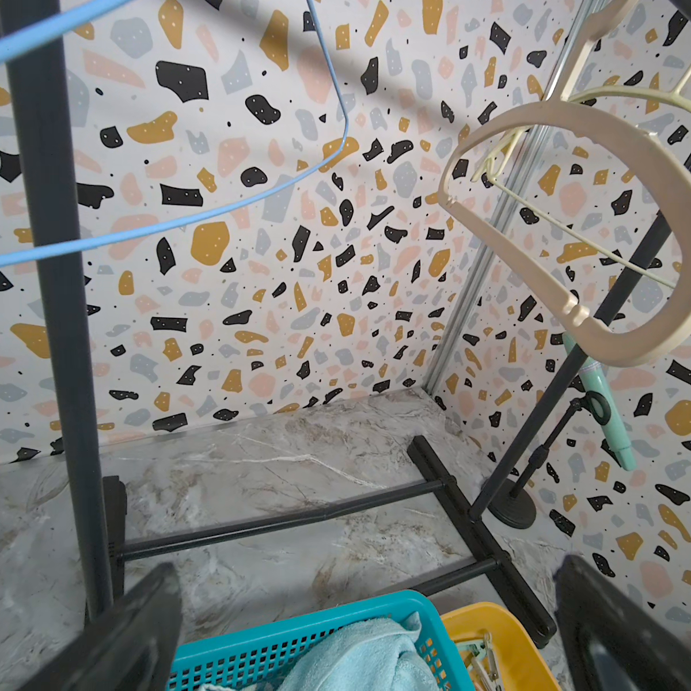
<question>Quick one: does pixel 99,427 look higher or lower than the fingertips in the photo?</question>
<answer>higher</answer>
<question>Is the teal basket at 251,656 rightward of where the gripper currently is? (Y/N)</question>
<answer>N</answer>
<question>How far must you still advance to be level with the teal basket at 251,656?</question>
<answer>16.3 cm</answer>
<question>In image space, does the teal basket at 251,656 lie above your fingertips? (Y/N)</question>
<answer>N</answer>
